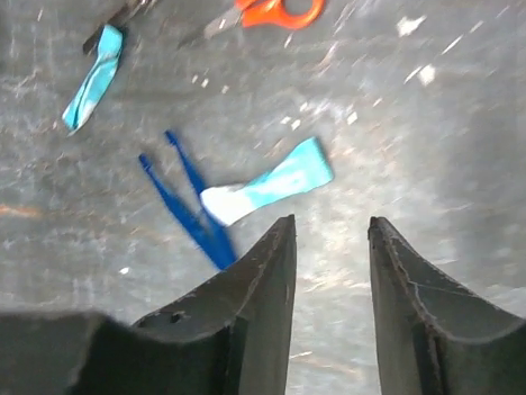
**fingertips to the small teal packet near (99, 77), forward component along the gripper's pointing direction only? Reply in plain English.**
In the pointing direction, the distance still to close between the jaws and the small teal packet near (99, 77) is 14.6 centimeters.

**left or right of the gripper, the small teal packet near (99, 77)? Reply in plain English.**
From the hand's current position, the small teal packet near (99, 77) is to the left.

